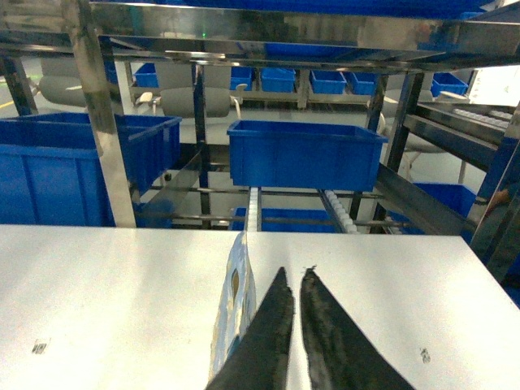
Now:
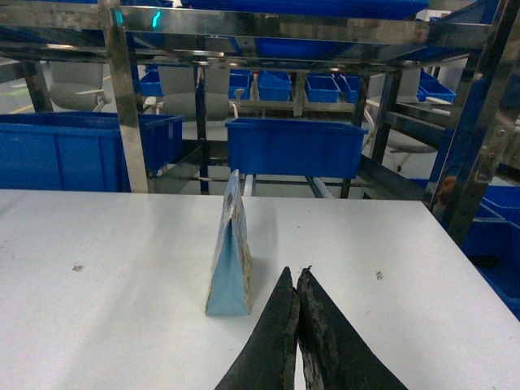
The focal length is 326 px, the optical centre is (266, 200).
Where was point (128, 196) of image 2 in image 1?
[111, 233]
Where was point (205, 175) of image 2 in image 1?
[206, 184]
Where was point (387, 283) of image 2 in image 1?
[436, 367]
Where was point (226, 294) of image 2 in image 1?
out of view
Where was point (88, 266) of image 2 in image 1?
[52, 346]
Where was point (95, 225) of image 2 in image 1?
[68, 277]
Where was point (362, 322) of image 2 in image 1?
out of view
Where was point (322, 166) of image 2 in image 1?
[336, 179]
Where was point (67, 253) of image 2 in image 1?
[28, 324]
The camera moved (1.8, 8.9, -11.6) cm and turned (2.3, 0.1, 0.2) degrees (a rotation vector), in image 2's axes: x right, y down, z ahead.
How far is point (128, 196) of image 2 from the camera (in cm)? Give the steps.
Same point in image 1: (111, 233)
Lens distortion: small
Corrected for the turn = (111, 233) rotated by (-2.3, -0.1, -0.2) degrees = (110, 247)
Parallax in y = 247 − 196 = 51 px
Pixels from centre = 247 − 200 = 47 px
Depth = (focal length × move down − pixels from centre × move ahead) / parallax = (326 × 8.9 − 47 × (-11.6)) / 51 = (2901.4 − (-545.2)) / 51 = 3446.6 / 51 = 67.6 cm
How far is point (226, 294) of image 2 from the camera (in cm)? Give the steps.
Same point in image 1: out of view, so can't triangulate
Estimated depth ≈ 38.0 cm
